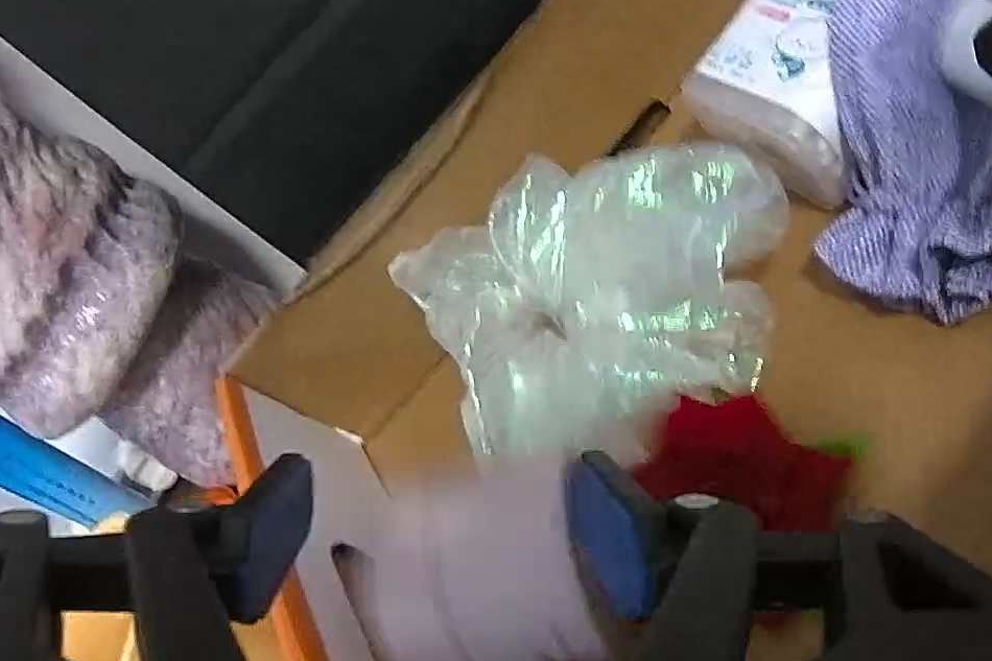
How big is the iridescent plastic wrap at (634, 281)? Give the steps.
Actual span ≈ 10.5 cm
Edges: (459, 365), (788, 209)
Span in the image = √((788 - 459)² + (365 - 209)²) = 364 px
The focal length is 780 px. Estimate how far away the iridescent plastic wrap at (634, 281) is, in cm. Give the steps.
Distance = focal length × actual span / span in the image = 780 × 10.5 / 364 = 22.5 cm
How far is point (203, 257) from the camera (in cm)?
40.9
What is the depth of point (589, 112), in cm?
29.3
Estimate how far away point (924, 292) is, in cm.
17.0
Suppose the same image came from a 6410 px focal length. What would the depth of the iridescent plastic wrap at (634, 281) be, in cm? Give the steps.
Distance = focal length × actual span / span in the image = 6410 × 10.5 / 364 = 184.9 cm
